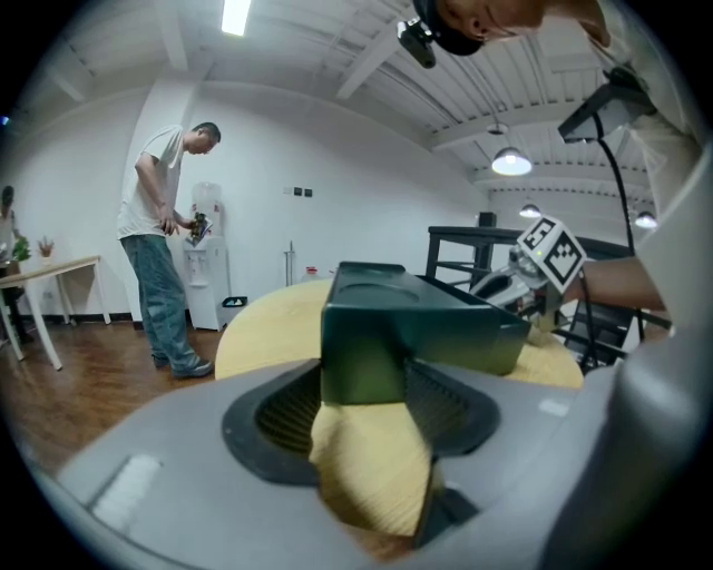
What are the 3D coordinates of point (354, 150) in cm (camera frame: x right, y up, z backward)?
(-3.2, 161.2, -170.6)

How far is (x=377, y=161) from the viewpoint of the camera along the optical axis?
189.0cm

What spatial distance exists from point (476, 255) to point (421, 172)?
1772mm

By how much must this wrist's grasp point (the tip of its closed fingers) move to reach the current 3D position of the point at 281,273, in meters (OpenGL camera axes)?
(-0.811, 0.176, -1.573)

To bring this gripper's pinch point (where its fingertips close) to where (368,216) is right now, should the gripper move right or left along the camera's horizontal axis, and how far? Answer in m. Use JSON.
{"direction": "right", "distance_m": 0.127}

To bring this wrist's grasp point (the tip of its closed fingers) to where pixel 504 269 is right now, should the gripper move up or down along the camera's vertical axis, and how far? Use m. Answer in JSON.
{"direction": "up", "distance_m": 0.079}

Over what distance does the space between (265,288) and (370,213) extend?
1533 millimetres

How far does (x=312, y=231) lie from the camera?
5.726ft

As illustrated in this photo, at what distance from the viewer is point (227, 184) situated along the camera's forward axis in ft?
3.87

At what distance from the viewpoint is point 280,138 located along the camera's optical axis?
1283 mm

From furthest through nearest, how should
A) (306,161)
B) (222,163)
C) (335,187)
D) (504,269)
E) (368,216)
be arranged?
(368,216), (335,187), (306,161), (222,163), (504,269)

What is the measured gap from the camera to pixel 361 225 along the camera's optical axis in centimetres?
202.5

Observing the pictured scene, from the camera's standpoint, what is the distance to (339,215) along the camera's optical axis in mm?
1852

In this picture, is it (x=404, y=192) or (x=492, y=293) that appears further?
(x=404, y=192)

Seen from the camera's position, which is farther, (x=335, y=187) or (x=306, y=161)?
(x=335, y=187)

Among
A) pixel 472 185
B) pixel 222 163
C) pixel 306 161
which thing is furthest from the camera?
pixel 472 185

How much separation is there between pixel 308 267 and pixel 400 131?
2302 mm

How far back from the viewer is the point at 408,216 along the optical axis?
2379mm

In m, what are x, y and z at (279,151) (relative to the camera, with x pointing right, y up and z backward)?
(-0.781, 1.328, -1.329)

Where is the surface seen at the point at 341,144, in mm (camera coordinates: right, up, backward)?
(-185, 1628, -1605)

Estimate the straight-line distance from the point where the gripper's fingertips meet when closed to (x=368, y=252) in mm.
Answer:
2127

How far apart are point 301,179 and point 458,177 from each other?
320.2 cm

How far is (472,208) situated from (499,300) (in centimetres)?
456.5

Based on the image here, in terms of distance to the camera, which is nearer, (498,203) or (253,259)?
(253,259)

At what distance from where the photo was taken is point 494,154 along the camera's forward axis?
2223 mm

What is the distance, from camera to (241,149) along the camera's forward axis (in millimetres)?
1134

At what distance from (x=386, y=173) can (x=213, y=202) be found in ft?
6.56
